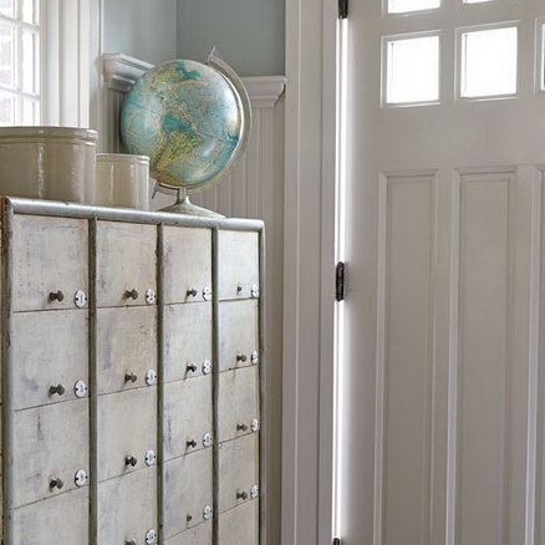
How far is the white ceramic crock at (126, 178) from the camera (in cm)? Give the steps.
Opposite edges: (122, 153), (122, 208)
Physical span ≈ 14.1 cm
Span in pixels = 208 − 153 = 55 px
Focal length ≈ 1280 px
Depth = focal length × physical span / span in pixels = 1280 × 14.1 / 55 = 328.1 cm
